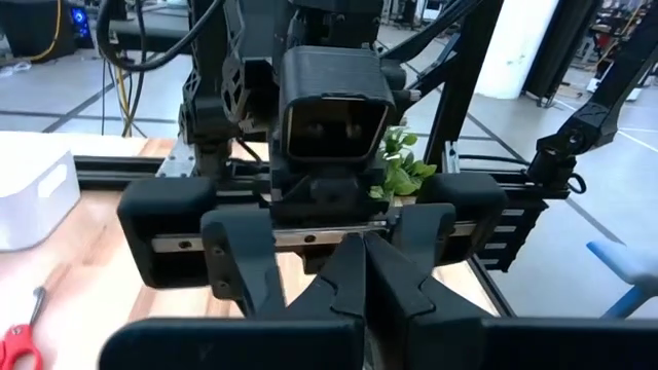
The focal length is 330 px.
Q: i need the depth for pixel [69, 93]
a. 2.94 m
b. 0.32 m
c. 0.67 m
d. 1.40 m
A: a. 2.94 m
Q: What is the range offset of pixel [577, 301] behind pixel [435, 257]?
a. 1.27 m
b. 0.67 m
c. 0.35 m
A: a. 1.27 m
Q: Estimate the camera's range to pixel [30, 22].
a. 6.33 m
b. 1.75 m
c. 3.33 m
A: c. 3.33 m
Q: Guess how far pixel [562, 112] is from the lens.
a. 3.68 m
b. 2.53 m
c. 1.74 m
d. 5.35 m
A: a. 3.68 m
